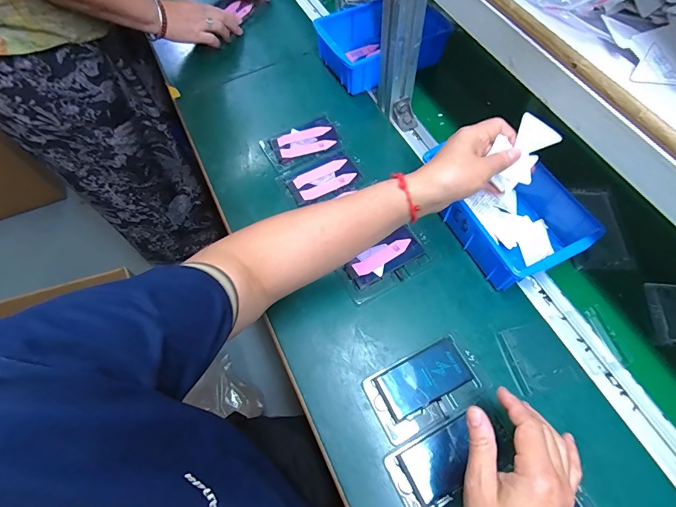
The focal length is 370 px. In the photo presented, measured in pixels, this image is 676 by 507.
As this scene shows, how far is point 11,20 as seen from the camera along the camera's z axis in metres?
0.536

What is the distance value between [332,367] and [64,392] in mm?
285

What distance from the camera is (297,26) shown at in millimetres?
716

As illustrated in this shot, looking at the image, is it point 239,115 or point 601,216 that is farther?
point 239,115

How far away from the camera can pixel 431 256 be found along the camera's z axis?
1.572ft

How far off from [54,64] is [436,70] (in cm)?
65.1

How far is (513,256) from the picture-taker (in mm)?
461

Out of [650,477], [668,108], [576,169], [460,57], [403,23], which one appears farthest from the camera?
[460,57]

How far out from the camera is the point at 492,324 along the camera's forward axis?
43.5 cm

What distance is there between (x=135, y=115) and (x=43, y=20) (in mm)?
247

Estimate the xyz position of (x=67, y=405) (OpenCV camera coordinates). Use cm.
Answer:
(-12.7, 7.2, 17.6)

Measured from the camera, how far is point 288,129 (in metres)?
0.581

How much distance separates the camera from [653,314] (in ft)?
1.410

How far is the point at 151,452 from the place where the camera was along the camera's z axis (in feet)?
0.673

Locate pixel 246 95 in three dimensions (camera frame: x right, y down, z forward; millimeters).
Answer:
(-155, -271, 629)

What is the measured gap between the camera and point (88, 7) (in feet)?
1.834

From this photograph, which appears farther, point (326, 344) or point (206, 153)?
point (206, 153)

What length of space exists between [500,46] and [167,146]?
0.778m

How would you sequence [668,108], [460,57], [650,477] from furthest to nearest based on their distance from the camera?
[460,57] → [650,477] → [668,108]

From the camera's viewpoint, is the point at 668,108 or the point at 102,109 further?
the point at 102,109

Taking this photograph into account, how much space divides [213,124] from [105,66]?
0.249 m

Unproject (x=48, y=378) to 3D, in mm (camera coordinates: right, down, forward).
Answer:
(-136, 59, 176)
